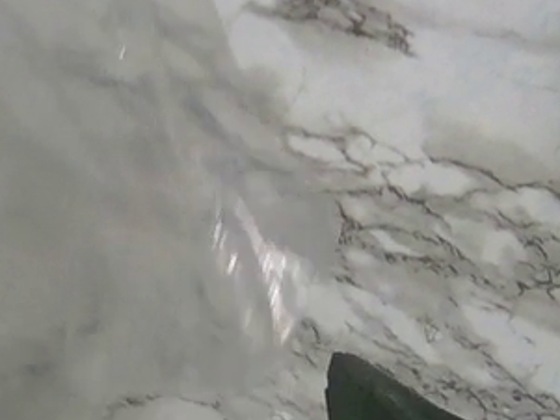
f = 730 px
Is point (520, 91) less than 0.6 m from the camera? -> yep
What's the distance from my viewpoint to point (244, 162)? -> ~0.301 m
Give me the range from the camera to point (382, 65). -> ~0.324 m
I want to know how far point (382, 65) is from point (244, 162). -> ~0.073 m
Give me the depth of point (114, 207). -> ~0.286 m
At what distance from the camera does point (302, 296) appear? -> ~0.291 m
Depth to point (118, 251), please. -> ~0.282 m
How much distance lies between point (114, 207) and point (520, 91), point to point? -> ~0.178 m
